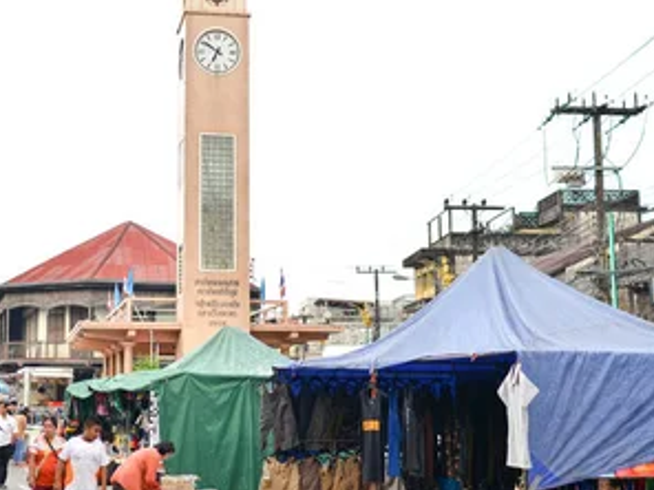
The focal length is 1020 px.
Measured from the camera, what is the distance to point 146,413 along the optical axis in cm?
2164

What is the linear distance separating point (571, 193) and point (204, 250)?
25.4 meters

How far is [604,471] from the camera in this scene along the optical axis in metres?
8.08

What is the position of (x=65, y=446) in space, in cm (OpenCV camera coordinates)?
(-344, 267, 1315)

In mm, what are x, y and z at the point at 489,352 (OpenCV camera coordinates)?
(1268, 850, 8322)

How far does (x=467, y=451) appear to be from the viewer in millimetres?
11649

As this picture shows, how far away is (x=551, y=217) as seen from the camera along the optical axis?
185ft

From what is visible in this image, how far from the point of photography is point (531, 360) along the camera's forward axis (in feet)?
26.8

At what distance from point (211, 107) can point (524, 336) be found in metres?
22.8

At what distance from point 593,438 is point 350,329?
183 ft

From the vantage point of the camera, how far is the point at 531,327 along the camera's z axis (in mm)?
8901

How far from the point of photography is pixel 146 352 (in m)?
37.4

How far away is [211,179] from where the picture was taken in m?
30.3

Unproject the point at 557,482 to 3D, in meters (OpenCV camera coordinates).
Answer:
(1.70, 1.77, 7.88)

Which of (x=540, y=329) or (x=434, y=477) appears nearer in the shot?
(x=540, y=329)

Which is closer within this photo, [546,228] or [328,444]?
[328,444]

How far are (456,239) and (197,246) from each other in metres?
25.9

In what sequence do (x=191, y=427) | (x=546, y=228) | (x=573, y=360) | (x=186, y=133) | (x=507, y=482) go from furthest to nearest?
(x=546, y=228) > (x=186, y=133) > (x=191, y=427) > (x=507, y=482) > (x=573, y=360)

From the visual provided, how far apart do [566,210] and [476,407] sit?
4336cm

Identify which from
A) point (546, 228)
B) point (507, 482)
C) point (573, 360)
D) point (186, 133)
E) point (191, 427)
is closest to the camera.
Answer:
point (573, 360)

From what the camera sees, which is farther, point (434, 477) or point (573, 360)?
point (434, 477)

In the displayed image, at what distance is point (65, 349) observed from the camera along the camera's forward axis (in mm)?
60522

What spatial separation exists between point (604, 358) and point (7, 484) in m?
18.5
